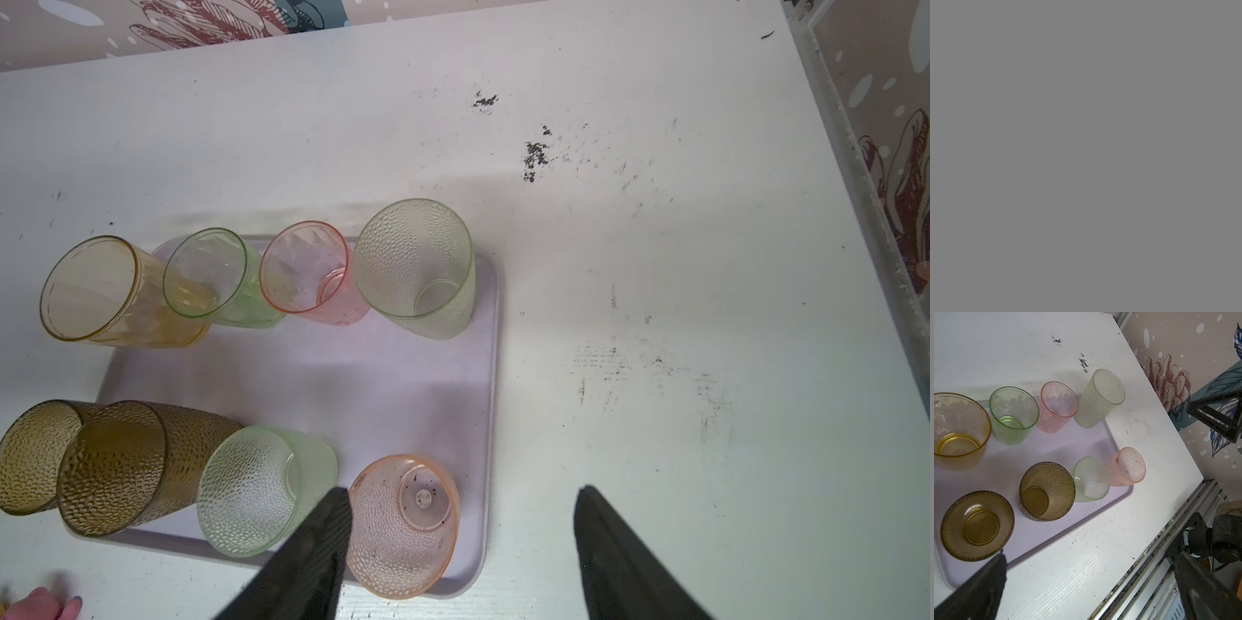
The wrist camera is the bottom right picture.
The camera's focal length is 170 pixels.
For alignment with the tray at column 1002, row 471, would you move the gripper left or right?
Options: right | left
left
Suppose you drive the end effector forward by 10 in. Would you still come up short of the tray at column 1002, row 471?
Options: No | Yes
No
